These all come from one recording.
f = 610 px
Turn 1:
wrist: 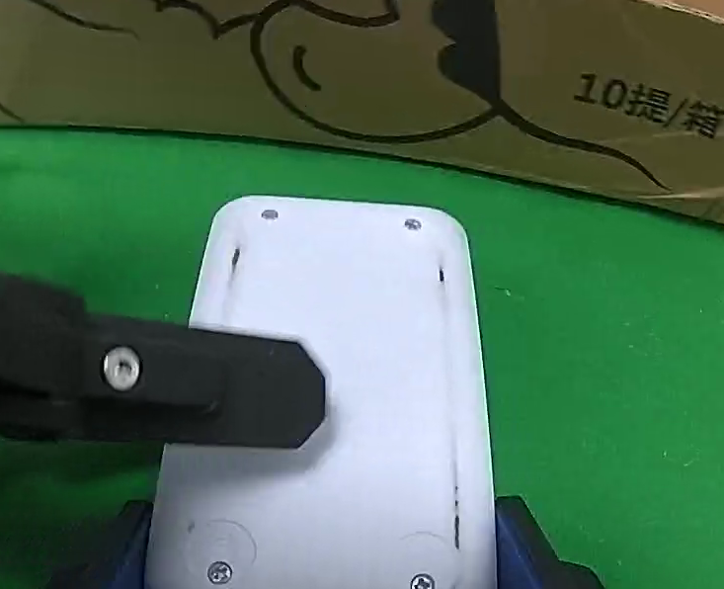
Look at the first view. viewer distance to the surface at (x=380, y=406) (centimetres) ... 11.5
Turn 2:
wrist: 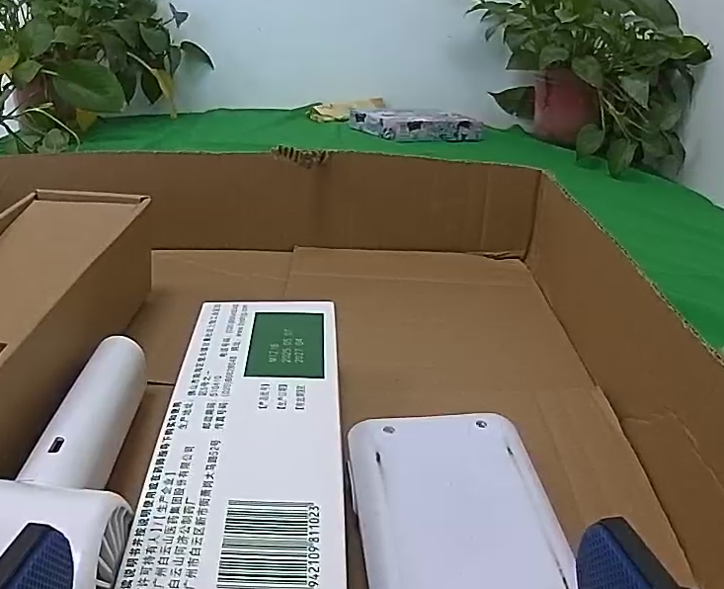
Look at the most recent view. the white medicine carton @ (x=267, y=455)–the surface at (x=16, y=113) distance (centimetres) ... 86.9
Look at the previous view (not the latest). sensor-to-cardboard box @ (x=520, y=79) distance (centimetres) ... 16.0
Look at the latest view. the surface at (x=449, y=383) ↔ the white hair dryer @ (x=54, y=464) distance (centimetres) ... 18.8
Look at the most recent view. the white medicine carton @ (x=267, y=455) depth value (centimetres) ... 18.2
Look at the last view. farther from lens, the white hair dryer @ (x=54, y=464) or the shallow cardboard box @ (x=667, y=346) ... shallow cardboard box
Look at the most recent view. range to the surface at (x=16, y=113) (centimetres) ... 80.5
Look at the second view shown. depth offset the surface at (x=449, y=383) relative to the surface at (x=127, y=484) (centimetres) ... 7.8
